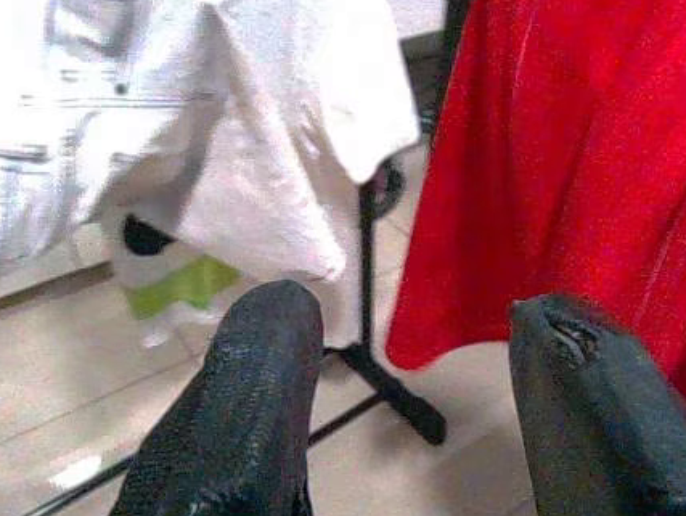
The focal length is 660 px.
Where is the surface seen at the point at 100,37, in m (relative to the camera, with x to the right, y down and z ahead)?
(-0.183, -0.166, 0.495)

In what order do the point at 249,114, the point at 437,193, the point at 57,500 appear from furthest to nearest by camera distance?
the point at 57,500 > the point at 249,114 > the point at 437,193

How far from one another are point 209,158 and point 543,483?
22.36 inches

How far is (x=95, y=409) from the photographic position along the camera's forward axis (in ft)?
3.591

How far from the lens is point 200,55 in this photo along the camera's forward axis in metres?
0.523

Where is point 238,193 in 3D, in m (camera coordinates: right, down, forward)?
(-0.097, -0.059, 0.608)

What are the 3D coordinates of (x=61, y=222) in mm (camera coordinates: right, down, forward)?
(-229, -29, 535)

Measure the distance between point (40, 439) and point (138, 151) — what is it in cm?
71.9

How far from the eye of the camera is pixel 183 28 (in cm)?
50.3

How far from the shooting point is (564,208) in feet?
1.197

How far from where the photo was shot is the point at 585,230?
1.140 feet

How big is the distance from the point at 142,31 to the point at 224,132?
0.123 meters

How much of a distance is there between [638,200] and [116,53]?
387 millimetres

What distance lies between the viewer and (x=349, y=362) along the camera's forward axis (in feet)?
3.748

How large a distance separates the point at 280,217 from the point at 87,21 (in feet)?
0.748

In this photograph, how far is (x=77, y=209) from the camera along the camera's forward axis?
1.759 ft

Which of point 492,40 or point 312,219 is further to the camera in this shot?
point 312,219

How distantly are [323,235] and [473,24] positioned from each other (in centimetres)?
31.1

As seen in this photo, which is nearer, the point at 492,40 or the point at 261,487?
the point at 261,487

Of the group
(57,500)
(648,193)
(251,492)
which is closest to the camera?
(251,492)

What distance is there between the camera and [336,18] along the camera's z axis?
0.569 meters

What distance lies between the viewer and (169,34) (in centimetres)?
49.8

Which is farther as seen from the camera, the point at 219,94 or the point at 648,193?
the point at 219,94
